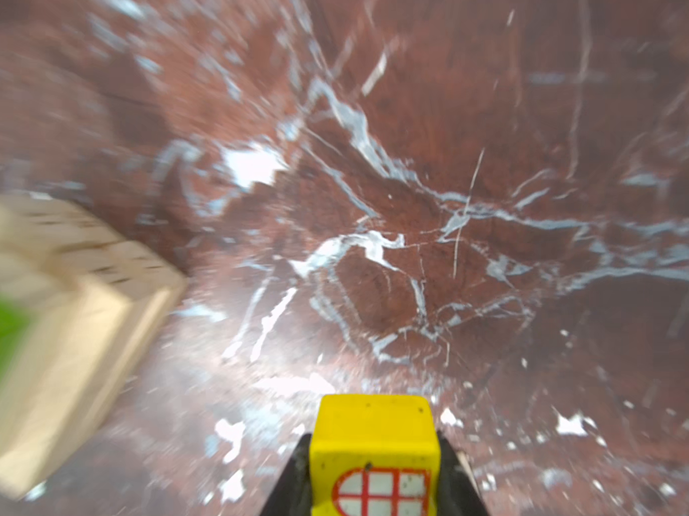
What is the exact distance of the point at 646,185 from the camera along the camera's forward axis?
115 mm

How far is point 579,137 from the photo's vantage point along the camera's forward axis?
0.375ft

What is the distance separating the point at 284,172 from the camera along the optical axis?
0.407 feet

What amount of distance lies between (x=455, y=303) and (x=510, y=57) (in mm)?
84

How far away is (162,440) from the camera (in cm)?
14.5

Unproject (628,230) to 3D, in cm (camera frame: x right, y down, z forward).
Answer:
(10.6, -1.0, 11.8)

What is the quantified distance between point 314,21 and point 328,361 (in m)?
0.12

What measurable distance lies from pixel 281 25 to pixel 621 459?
20.6 centimetres

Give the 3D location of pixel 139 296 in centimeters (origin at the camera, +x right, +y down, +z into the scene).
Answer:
(-6.3, 1.1, 11.0)

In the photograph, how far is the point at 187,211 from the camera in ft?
0.42

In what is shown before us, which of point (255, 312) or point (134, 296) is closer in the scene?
point (134, 296)

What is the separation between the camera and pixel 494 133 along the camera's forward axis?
0.12 meters

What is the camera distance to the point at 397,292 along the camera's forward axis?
0.420 feet

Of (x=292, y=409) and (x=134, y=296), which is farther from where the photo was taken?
(x=292, y=409)

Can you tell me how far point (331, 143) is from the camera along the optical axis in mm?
121

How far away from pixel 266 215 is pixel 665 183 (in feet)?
0.48

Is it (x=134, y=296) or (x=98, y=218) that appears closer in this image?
(x=134, y=296)

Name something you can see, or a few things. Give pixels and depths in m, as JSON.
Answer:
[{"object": "yellow cube", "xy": [372, 435], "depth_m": 0.078}]
